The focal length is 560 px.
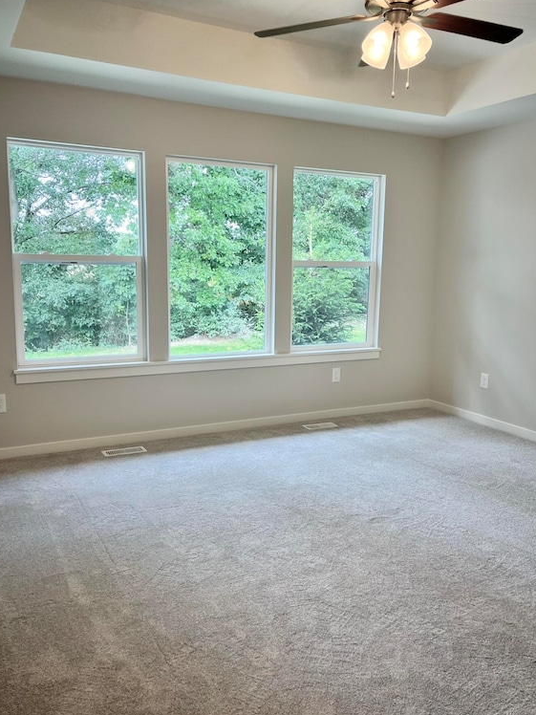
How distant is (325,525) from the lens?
285cm

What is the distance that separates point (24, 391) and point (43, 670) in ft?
7.41

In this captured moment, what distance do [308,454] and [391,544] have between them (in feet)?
4.26

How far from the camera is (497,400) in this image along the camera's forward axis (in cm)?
460

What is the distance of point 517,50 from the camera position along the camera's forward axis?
11.8 feet

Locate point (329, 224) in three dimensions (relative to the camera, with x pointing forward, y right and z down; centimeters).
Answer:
(470, 51, -112)

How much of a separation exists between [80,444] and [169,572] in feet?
5.95

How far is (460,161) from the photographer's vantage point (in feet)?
15.9

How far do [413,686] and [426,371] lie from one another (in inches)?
150

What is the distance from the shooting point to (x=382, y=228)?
16.0ft

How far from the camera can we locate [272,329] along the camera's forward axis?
4571 millimetres

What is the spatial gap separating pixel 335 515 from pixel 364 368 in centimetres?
221

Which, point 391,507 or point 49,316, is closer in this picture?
point 391,507

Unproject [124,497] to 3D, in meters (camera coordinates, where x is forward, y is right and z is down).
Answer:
(3.15, -0.79, 0.77)

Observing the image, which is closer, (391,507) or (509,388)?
(391,507)

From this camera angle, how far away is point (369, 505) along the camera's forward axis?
122 inches

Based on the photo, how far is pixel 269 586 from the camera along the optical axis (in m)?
2.31

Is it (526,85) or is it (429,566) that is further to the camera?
(526,85)

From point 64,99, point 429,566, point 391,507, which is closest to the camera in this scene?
point 429,566

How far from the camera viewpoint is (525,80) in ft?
11.6

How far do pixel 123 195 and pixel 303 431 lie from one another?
2204 mm

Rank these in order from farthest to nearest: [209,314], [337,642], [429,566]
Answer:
[209,314], [429,566], [337,642]

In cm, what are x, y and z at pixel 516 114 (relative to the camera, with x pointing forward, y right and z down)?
(407, 182, -178)
